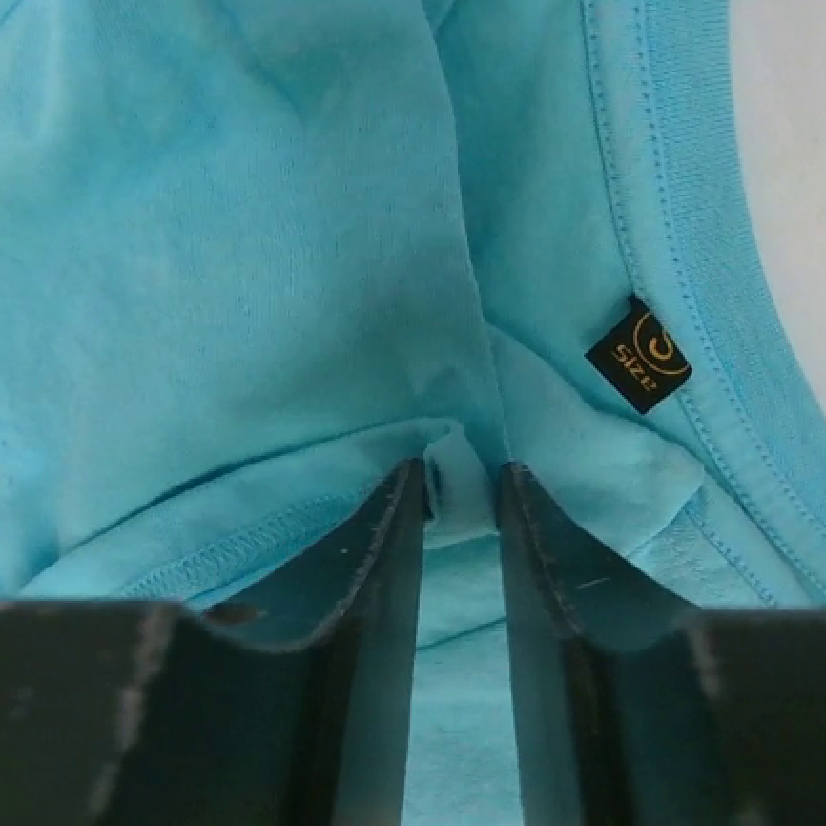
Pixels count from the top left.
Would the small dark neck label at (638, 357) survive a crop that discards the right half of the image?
No.
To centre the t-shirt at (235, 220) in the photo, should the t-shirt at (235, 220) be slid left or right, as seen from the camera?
Right.
